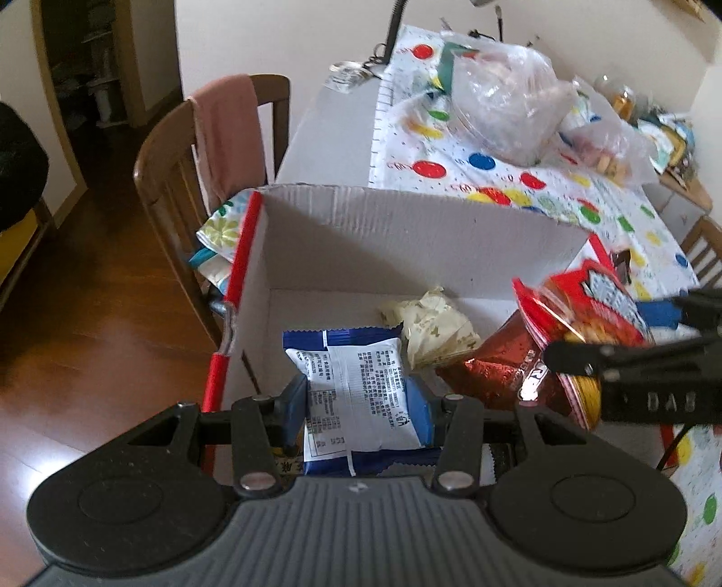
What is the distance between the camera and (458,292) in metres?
0.305

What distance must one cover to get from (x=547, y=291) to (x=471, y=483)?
0.476 ft

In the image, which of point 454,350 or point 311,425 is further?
point 454,350

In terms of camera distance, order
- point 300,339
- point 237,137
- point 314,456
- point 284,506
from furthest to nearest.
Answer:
point 237,137 > point 300,339 > point 314,456 > point 284,506

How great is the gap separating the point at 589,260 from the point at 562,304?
0.054 meters

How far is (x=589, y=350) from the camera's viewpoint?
12.9 centimetres

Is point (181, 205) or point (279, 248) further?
point (181, 205)

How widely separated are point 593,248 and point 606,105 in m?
0.471

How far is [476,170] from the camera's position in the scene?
1.511ft

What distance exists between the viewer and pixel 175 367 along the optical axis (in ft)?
3.248

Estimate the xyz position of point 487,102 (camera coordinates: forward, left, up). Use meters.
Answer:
(0.426, -0.200, 0.304)

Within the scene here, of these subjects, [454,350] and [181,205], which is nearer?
[454,350]

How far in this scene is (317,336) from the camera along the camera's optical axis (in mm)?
160

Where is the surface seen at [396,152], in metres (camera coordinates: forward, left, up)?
(0.445, -0.056, 0.209)

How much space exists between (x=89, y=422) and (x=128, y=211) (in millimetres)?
1060

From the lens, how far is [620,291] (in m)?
0.168

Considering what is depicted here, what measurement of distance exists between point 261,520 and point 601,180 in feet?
2.590

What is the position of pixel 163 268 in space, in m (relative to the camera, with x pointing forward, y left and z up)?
(1.211, 0.787, 0.129)

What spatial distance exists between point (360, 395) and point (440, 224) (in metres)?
0.151

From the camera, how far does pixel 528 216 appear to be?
23.2cm

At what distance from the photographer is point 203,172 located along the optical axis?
22.46 inches

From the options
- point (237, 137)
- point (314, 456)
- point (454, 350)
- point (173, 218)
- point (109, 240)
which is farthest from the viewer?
point (109, 240)

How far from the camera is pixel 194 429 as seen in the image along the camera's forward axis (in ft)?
0.255
